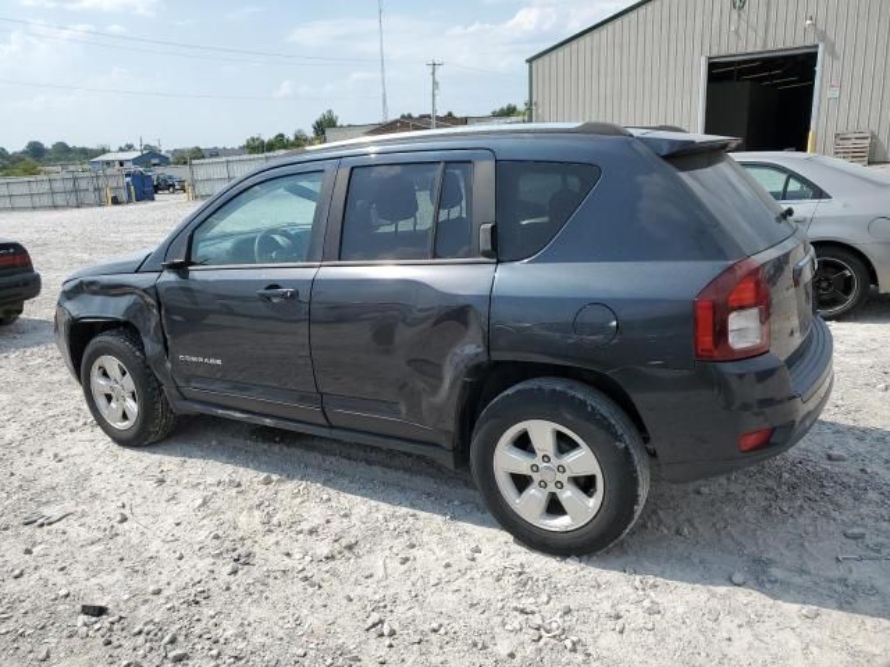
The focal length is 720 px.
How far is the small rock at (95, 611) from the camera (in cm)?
298.4
